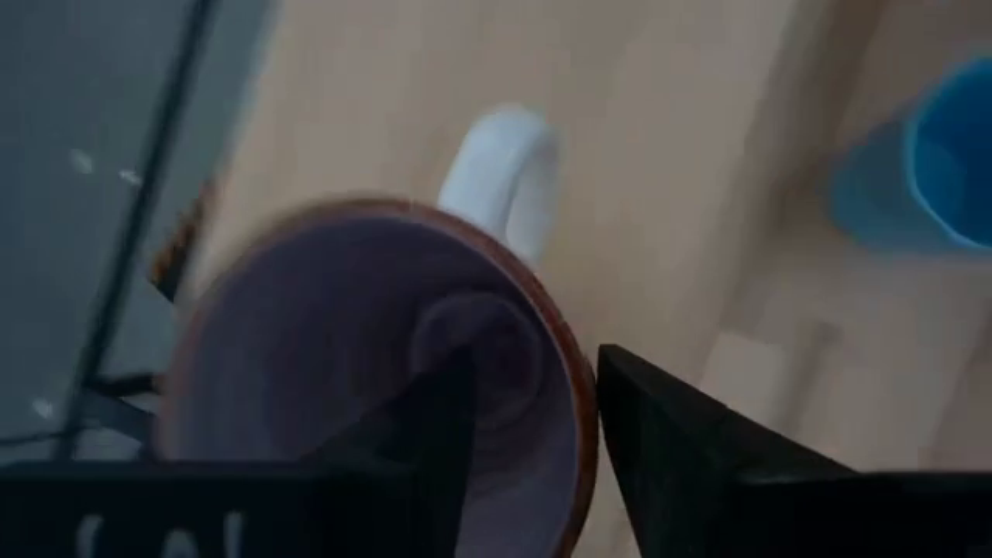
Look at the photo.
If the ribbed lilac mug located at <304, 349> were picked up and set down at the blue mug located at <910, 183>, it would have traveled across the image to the right.
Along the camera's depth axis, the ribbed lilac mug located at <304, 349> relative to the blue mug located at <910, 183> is closer.
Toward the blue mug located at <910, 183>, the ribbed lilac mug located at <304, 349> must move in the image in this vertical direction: up.
